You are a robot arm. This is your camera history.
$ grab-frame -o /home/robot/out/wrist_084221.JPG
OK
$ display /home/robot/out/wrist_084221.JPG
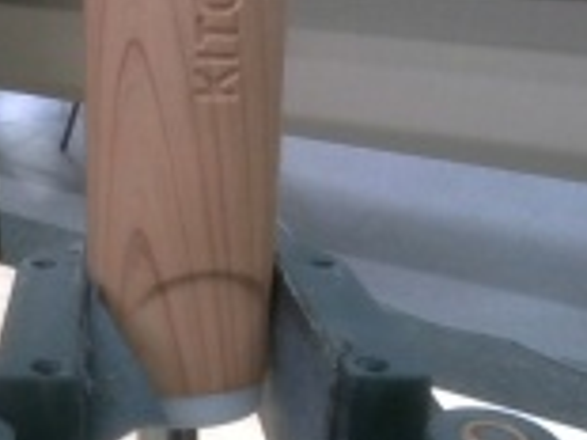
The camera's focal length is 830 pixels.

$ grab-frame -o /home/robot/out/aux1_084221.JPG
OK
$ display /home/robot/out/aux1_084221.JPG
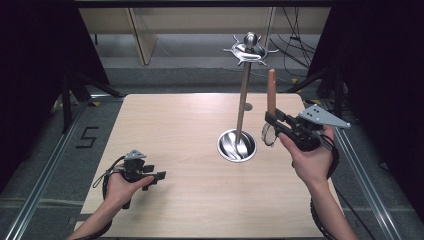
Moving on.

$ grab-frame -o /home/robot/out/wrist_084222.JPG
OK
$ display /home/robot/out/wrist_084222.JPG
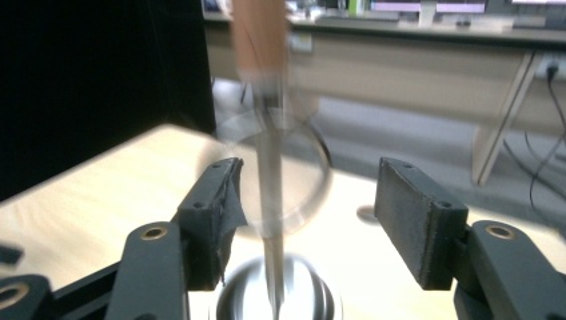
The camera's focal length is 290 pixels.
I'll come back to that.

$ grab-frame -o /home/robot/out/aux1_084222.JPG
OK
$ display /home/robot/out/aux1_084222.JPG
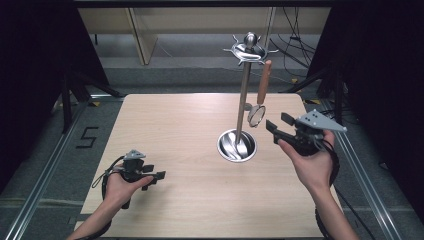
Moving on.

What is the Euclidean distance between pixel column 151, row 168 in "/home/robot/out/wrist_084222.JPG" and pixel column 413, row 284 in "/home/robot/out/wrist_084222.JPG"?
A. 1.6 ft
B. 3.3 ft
A.
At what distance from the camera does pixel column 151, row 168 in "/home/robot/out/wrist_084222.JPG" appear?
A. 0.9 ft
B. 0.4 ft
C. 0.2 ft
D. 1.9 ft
D.
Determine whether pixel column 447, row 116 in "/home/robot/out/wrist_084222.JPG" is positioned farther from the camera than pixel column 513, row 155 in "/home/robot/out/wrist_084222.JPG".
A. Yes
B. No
B.
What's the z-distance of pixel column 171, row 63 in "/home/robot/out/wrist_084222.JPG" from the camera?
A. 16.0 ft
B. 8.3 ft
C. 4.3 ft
C.
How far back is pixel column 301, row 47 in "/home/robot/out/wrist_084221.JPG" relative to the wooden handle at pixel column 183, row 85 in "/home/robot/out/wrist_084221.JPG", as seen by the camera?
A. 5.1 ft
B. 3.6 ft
A.
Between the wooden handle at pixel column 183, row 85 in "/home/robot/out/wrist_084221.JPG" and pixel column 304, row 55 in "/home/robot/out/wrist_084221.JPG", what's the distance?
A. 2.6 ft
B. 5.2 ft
B.
